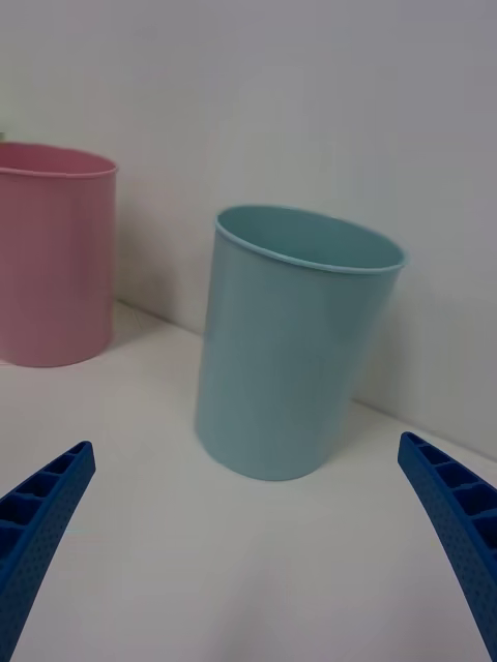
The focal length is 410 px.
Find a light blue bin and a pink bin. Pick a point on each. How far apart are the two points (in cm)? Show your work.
Light blue bin: at (292, 358), depth ≈ 31.5 cm
Pink bin: at (54, 271), depth ≈ 42.3 cm
Difference across the image ≈ 25.0 cm
Depth difference = 42.3 − 31.5 = 10.8 cm
Straight-line distance = √(difference across the image² + depth difference²) = √(25.0² + 10.8²) = 27.2 cm
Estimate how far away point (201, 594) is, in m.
0.289
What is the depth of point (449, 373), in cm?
45.0
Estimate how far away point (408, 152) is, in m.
0.388
